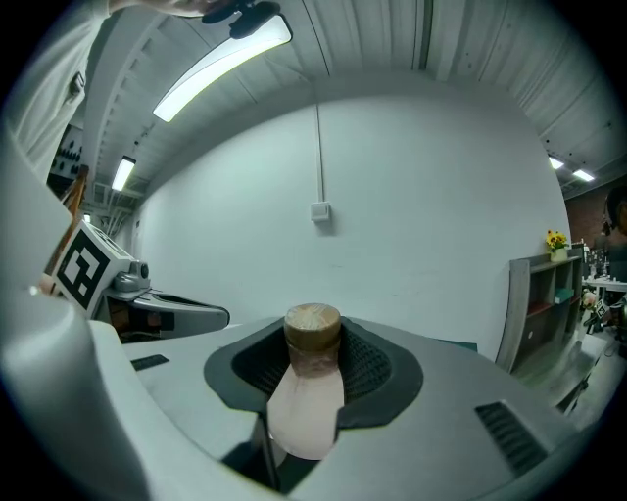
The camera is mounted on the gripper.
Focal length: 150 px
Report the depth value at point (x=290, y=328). It's 3.3 in away.
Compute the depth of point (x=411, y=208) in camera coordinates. The depth is 24.2 in.
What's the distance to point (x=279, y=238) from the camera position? About 31.7 in from the camera.
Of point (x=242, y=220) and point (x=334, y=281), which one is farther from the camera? Farther: point (x=242, y=220)
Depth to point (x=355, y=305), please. It's roughly 26.1 in from the lens.
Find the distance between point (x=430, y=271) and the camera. I'd say 22.6 in.
